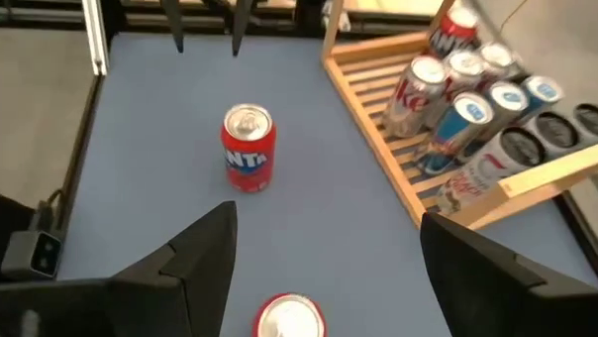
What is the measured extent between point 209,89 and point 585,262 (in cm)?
64.2

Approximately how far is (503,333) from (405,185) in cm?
41.7

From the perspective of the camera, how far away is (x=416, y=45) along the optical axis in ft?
2.153

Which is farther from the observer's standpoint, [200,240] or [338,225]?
[338,225]

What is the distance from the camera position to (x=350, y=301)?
39.7 cm

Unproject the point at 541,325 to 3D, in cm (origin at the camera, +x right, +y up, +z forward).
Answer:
(5.1, -3.3, 6.6)

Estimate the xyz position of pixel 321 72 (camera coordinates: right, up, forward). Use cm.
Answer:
(4.2, 17.8, 60.4)

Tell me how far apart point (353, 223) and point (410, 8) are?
21.72 inches

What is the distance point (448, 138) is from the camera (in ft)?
1.406

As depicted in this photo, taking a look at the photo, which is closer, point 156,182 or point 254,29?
point 156,182

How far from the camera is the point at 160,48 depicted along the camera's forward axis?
23.13 inches

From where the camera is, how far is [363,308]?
0.394 m

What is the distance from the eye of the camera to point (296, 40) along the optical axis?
0.645 metres

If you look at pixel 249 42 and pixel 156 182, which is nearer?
pixel 156 182

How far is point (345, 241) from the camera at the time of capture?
43.7 cm

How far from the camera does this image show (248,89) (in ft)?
1.836

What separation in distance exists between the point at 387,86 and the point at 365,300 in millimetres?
386

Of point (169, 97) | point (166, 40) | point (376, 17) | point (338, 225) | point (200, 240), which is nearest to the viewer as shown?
point (200, 240)

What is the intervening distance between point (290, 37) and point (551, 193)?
1.748 ft

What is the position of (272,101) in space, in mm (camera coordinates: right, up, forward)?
(-44, 113, 552)

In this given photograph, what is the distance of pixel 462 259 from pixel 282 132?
0.447 m

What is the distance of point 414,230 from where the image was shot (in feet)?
1.505

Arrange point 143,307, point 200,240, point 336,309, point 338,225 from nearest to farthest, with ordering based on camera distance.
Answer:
point 143,307
point 200,240
point 336,309
point 338,225
